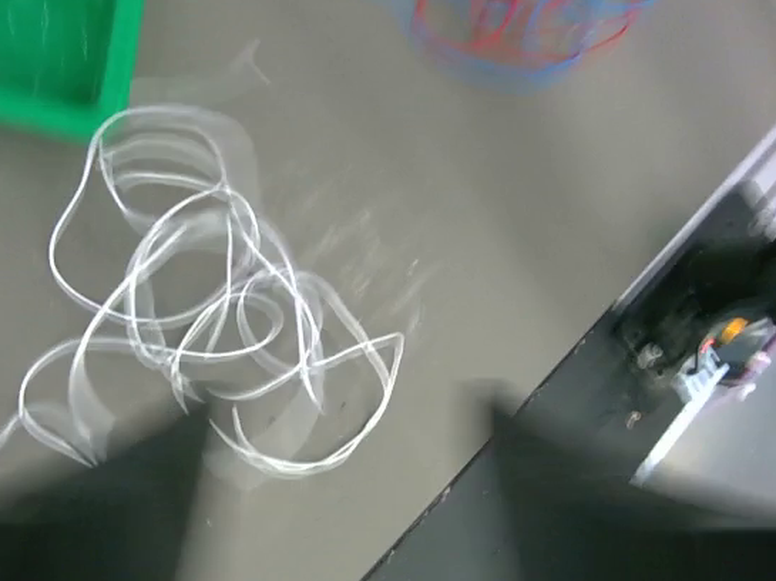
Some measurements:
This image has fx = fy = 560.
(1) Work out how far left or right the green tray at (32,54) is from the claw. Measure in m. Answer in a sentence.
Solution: The side offset from the fingertips to the green tray at (32,54) works out to 0.165 m to the left.
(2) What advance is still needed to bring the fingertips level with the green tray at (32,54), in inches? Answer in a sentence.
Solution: Ignoring sideways offset, the green tray at (32,54) is ahead of the fingertips along the tool axis by 8.2 in.
